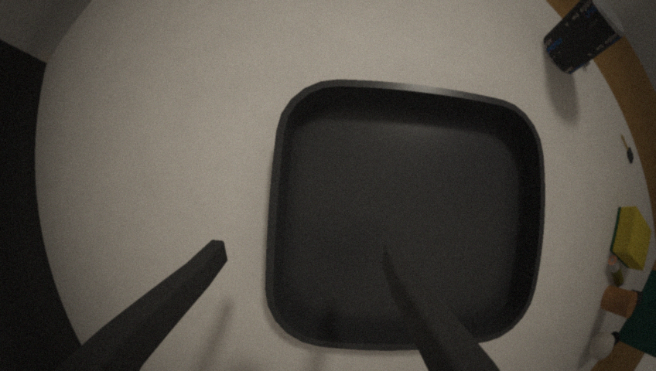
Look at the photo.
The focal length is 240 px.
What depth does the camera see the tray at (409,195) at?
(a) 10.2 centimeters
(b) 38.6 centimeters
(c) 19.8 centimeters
c
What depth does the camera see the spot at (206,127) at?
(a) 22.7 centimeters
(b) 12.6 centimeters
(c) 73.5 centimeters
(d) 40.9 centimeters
a
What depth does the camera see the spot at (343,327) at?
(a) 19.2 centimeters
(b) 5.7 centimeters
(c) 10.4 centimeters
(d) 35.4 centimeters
a
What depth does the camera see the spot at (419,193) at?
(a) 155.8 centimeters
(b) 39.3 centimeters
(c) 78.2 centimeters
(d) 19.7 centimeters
d
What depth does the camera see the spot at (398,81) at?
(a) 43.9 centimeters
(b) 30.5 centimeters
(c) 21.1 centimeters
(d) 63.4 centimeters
c
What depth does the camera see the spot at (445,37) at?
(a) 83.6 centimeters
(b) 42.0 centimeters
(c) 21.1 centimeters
c
